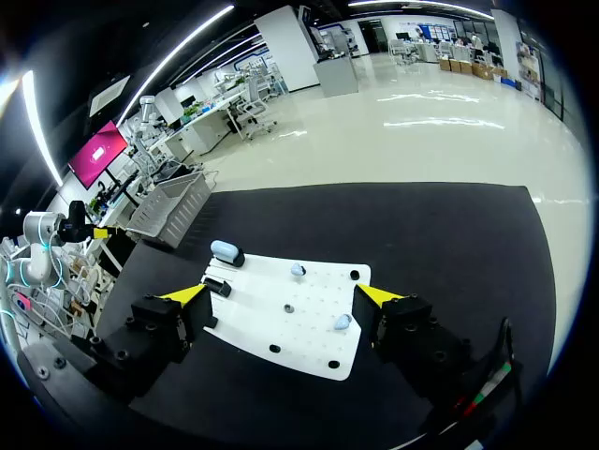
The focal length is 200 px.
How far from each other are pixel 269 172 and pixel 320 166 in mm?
598

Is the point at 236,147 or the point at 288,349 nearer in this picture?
the point at 288,349

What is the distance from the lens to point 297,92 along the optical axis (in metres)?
4.613

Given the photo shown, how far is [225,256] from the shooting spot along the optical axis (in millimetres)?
312

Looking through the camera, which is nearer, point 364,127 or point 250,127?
point 364,127

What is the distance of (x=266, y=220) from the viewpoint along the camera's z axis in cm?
40.4

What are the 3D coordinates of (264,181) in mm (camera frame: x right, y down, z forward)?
(-255, -397, 2064)

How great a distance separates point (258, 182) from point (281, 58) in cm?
432.3

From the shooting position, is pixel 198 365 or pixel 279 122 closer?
pixel 198 365

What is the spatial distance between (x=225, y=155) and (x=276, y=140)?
3.299 ft

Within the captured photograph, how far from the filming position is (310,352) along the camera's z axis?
0.206 meters

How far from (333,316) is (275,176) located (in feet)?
6.242

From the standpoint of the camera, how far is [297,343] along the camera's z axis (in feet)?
0.721

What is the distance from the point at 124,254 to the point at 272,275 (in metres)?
1.996

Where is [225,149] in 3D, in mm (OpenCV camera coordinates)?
(-1171, -1281, 3375)

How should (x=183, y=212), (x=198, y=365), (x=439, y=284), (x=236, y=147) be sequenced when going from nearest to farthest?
(x=439, y=284) → (x=198, y=365) → (x=183, y=212) → (x=236, y=147)

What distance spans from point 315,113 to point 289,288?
3.254 m

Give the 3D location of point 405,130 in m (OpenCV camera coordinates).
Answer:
(1.300, -0.979, 1.763)

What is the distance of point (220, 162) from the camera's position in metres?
2.978

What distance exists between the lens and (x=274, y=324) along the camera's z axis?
248 mm

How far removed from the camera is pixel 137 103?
407.1 centimetres

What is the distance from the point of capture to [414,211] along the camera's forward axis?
0.285 m

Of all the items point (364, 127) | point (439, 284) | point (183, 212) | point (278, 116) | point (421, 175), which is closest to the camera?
point (439, 284)
